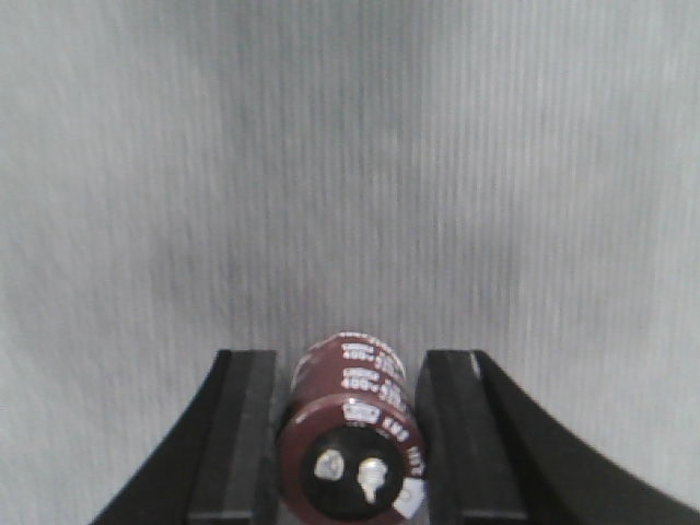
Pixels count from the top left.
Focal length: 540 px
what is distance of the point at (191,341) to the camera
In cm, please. 13.2 centimeters from the camera.
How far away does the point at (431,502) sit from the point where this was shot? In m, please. Estimated at 0.090 meters.
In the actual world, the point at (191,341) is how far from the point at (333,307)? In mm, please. 35 millimeters
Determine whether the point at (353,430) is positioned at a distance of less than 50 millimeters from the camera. no
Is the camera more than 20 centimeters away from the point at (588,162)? no
